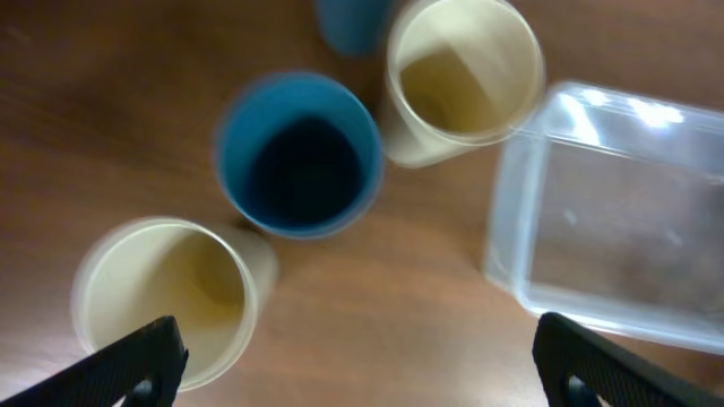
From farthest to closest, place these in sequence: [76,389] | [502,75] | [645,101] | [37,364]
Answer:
[37,364] → [645,101] → [502,75] → [76,389]

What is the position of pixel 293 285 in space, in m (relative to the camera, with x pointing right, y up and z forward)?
(-0.069, -0.080, 0.364)

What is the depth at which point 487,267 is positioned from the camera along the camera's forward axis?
381mm

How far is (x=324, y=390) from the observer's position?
363mm

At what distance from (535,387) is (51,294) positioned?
489 mm

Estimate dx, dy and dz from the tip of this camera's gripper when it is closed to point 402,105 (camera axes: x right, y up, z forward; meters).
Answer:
(0.023, 0.090, 0.115)

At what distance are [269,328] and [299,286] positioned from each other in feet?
0.163

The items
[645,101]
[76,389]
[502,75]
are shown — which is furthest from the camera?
[645,101]

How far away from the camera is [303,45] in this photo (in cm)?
37.4

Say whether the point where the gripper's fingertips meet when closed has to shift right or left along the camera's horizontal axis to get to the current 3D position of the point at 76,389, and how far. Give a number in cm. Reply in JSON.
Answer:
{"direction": "left", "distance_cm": 4.7}

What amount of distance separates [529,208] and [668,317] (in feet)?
0.638

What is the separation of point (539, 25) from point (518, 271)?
26.7cm

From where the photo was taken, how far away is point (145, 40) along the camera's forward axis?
362 millimetres

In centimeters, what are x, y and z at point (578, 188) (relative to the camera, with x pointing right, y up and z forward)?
(23.1, 1.8, 39.2)

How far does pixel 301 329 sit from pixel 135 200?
20.6cm

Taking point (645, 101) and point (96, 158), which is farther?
point (96, 158)

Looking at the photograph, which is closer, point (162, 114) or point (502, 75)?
point (502, 75)

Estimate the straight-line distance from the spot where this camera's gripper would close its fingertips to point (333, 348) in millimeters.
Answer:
293

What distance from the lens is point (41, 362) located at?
342mm

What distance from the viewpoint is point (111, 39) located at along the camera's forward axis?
14.16 inches

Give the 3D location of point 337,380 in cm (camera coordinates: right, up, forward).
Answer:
(-2.6, -17.5, 36.4)

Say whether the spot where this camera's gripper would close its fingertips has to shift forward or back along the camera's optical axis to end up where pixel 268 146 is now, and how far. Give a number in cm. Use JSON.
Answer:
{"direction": "forward", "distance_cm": 18.7}

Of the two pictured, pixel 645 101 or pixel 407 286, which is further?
pixel 407 286

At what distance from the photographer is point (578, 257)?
38.9 centimetres

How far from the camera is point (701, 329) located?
0.396 metres

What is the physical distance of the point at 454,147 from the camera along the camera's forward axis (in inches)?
8.93

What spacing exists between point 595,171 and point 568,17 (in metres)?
0.172
